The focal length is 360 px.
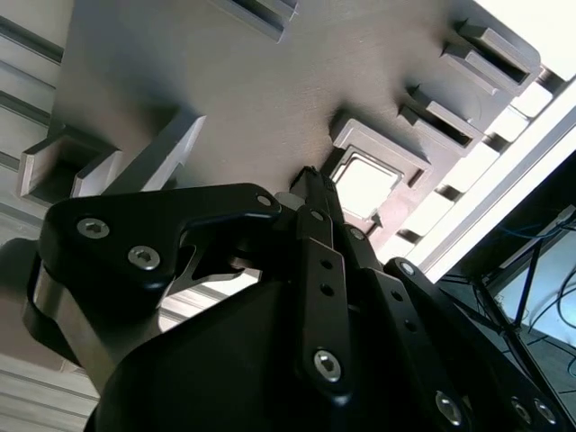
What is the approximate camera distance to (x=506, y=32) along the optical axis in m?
0.176

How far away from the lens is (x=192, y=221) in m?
0.091

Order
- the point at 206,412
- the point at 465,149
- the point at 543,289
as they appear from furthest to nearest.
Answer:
the point at 543,289 > the point at 465,149 > the point at 206,412

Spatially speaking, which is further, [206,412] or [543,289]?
[543,289]

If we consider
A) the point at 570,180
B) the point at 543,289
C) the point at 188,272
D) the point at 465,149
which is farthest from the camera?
the point at 543,289

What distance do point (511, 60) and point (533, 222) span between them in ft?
4.155

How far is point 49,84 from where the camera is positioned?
7.75 inches

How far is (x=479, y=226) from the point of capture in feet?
0.794

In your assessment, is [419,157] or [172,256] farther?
[419,157]

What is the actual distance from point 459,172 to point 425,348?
0.173m

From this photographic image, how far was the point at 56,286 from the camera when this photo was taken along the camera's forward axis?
2.91 inches

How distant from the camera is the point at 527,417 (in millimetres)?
74

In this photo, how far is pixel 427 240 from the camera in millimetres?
250

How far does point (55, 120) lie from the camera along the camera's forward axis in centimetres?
20.1

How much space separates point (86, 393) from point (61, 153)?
281mm

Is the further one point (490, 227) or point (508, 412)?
point (490, 227)

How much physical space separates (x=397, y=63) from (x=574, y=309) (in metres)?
1.534

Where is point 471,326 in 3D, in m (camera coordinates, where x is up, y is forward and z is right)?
(-0.032, 0.100, 0.052)

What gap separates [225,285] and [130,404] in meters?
0.227

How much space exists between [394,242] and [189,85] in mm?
168

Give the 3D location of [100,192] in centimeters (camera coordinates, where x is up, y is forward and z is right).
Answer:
(1.3, 21.3, -11.3)

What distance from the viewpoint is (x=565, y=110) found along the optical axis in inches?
7.89

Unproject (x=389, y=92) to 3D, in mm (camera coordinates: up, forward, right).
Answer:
(65, 190, 55)
